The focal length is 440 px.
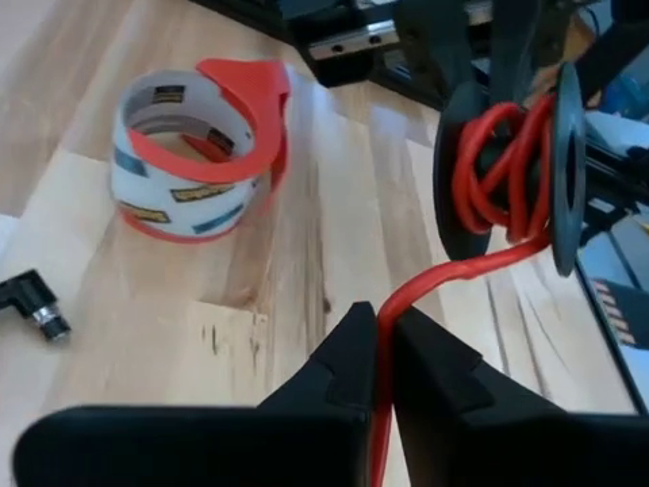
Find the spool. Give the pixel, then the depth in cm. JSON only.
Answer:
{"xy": [517, 173], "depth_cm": 13.5}

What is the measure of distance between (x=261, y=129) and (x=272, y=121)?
11 mm

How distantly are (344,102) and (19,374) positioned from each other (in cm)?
33.7

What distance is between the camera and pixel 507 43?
175 mm

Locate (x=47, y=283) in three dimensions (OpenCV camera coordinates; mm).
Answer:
(-129, 19, 205)

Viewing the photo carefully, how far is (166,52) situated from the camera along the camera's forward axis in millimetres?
342

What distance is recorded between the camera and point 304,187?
0.32 metres

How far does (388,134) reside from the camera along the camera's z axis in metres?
0.42

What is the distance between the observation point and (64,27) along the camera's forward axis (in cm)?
30.7

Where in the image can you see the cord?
[433, 282]

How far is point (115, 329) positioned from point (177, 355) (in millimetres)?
31

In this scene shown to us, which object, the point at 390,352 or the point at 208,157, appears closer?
the point at 390,352

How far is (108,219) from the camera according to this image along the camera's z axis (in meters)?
0.24

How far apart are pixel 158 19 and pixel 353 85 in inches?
7.36

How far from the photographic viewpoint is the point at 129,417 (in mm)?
35

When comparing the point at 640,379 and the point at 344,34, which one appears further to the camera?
the point at 640,379

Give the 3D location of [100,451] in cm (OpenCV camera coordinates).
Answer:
(-1.8, 1.7, 3.5)

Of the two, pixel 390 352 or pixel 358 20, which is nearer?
pixel 390 352

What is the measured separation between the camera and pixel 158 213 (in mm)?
231
